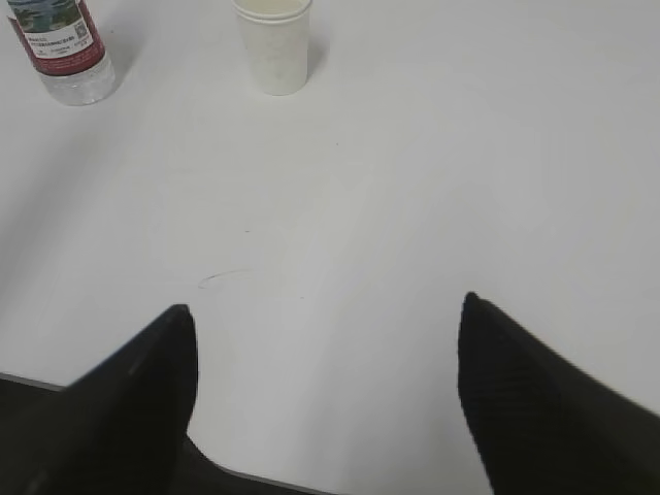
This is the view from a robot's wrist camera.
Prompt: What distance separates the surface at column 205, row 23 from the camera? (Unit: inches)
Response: Around 22.4 in

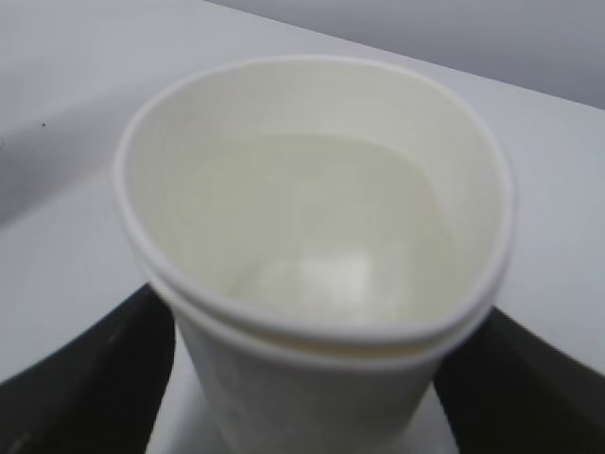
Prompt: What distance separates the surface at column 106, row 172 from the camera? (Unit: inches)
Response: Around 8.7 in

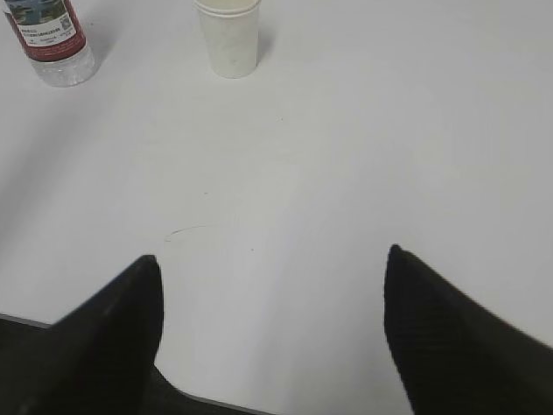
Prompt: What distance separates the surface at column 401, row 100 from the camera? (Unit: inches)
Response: Around 18.6 in

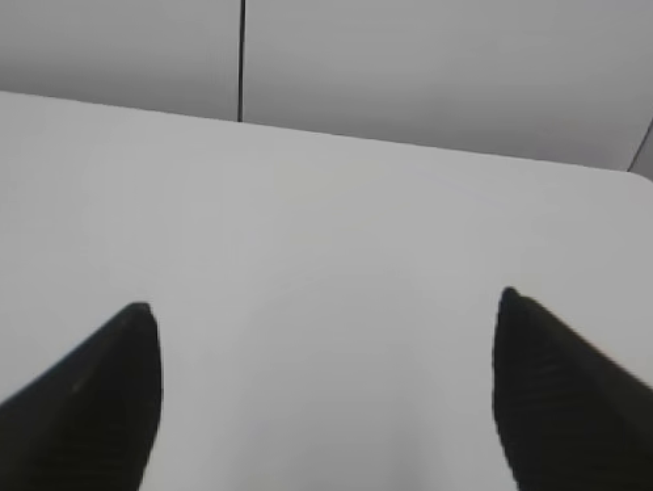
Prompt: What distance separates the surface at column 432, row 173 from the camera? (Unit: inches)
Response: Around 20.8 in

